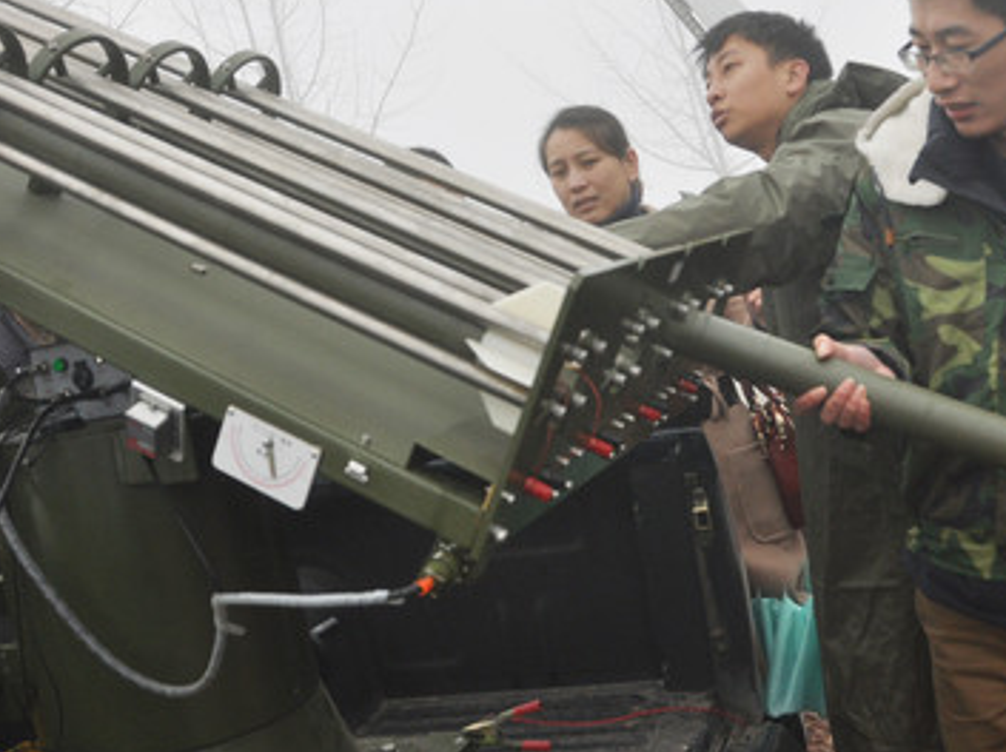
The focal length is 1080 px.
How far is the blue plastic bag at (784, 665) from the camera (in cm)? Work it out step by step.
Edge pixels: (783, 597), (797, 715)
Real span ≈ 34.5 cm
Span in pixels = √((797 − 783)² + (715 − 597)²) = 119 px
Depth = focal length × real span / span in pixels = 1080 × 34.5 / 119 = 313.1 cm
